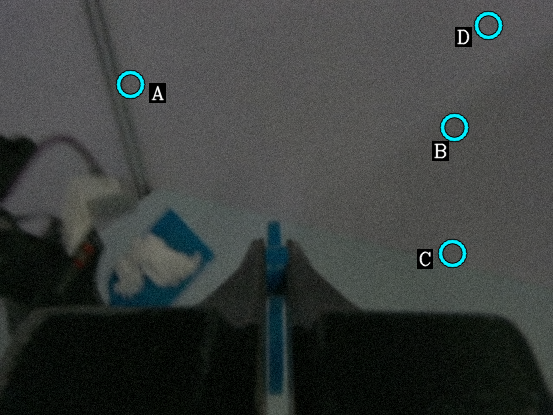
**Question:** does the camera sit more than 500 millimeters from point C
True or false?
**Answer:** true

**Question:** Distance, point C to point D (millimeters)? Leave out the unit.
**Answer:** 421

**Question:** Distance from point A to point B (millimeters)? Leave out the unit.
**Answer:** 693

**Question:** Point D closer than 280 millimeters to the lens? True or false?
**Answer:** false

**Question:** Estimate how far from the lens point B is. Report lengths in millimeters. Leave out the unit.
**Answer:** 563

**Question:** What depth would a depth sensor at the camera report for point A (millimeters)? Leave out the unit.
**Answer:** 784

